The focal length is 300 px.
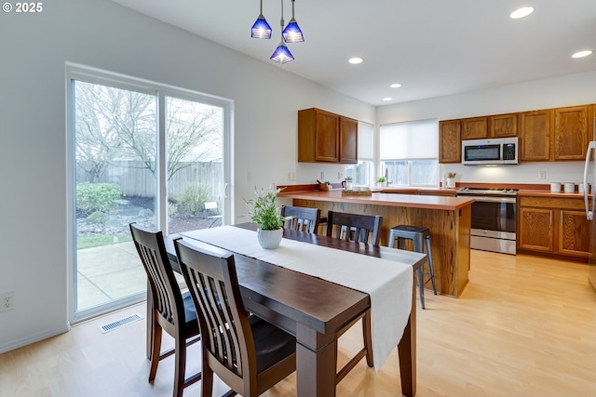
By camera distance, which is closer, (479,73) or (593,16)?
(593,16)

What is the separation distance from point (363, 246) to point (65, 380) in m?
1.94

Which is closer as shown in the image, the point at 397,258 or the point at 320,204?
the point at 397,258

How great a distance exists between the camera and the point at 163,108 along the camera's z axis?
9.40 feet

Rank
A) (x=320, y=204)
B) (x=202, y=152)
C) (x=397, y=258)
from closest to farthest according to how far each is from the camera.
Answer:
(x=397, y=258) < (x=202, y=152) < (x=320, y=204)

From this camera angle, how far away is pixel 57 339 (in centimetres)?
217

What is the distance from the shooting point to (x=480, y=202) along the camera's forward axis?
454 cm

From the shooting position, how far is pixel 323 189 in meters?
4.61

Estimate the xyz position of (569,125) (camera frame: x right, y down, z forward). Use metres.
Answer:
(3.70, -0.99, 4.07)

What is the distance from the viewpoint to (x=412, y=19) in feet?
8.91

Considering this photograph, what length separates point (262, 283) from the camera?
1.27 m

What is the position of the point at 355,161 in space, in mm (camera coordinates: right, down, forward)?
(957, -623, 4988)

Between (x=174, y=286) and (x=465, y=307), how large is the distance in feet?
8.20

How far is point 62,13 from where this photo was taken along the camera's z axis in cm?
220

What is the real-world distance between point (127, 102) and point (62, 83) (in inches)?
19.4

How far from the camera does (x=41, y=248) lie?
85.2 inches

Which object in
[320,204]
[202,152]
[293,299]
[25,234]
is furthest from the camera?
[320,204]

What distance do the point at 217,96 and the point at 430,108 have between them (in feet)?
13.4

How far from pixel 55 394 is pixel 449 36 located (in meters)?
4.21

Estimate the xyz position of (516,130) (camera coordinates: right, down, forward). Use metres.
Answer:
(3.28, -1.02, 4.48)

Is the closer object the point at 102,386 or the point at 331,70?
the point at 102,386

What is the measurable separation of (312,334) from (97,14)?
2858 millimetres

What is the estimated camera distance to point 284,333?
1388mm
